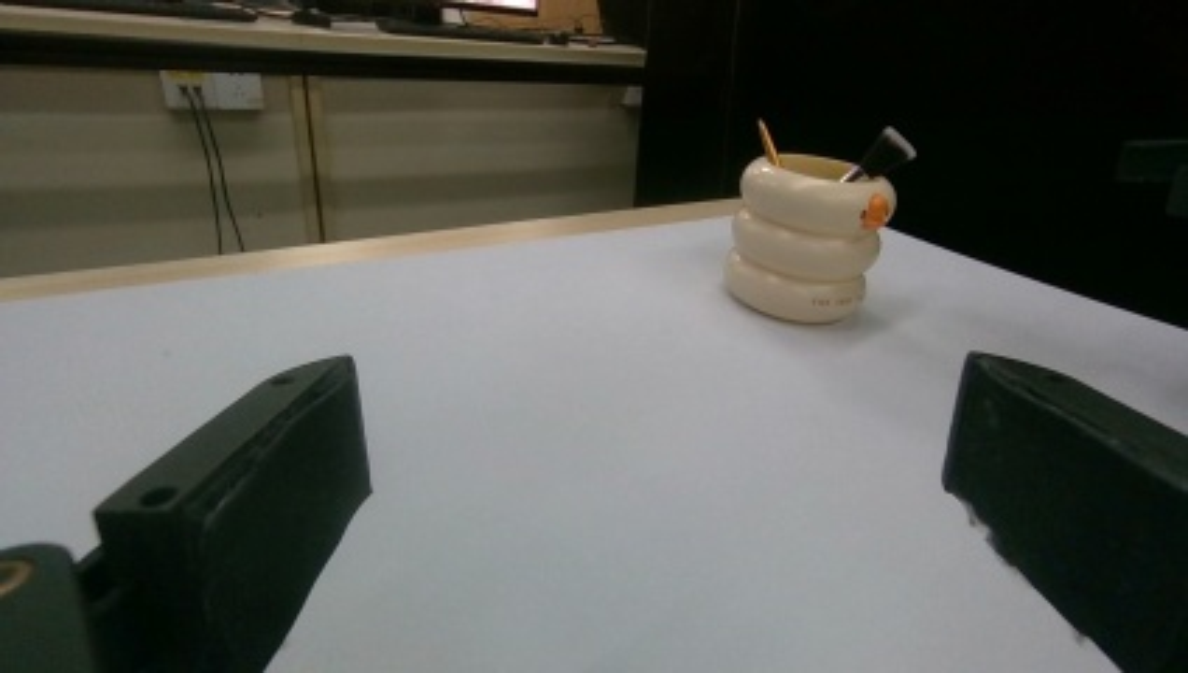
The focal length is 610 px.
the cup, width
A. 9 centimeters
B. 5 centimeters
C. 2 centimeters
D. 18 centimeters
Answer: A
